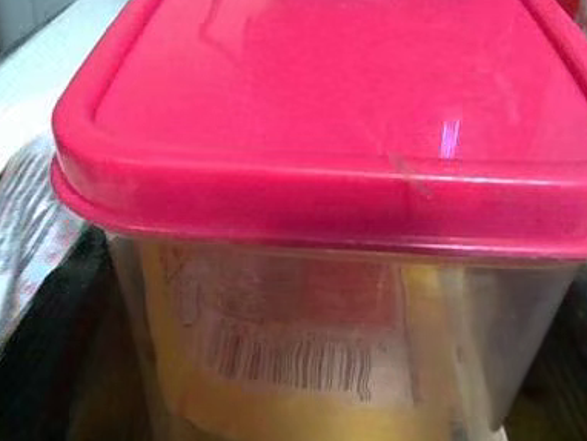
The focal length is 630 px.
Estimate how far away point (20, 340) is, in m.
0.065
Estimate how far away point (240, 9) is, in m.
0.087
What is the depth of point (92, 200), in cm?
5.9
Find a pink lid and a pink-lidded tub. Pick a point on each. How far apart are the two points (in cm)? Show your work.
Pink lid: at (380, 88), depth: about 6.9 cm
Pink-lidded tub: at (349, 149), depth: about 5.7 cm
Difference across the image: about 0.9 cm
Depth difference = 6.9 - 5.7 = 1.2 cm
Straight-line distance = sqrt(difference across the image^2 + depth difference^2) = sqrt(0.9^2 + 1.2^2) = 1.5 cm
